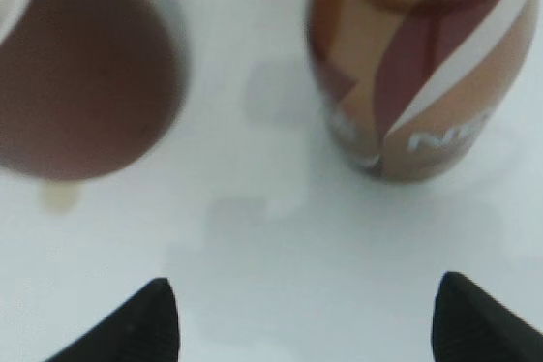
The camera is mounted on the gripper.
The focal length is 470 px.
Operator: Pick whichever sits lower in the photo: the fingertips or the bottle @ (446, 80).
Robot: the fingertips
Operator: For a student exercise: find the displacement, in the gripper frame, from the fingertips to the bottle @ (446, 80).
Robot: right by 0.034m, up by 0.055m and forward by 0.016m
